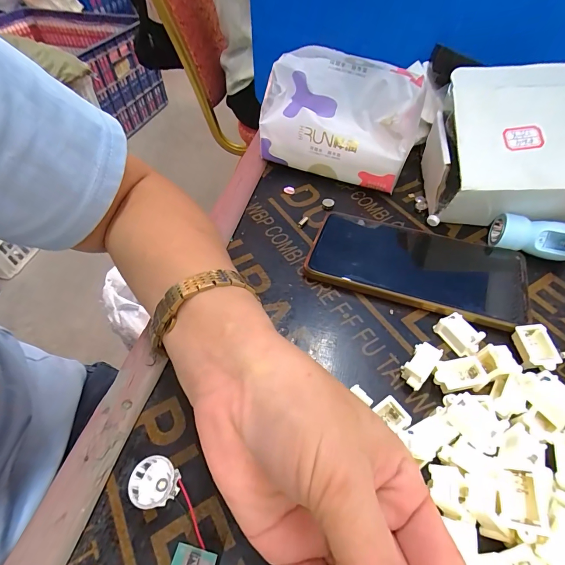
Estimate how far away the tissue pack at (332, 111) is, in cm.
31.9
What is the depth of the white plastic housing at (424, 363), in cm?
20.8
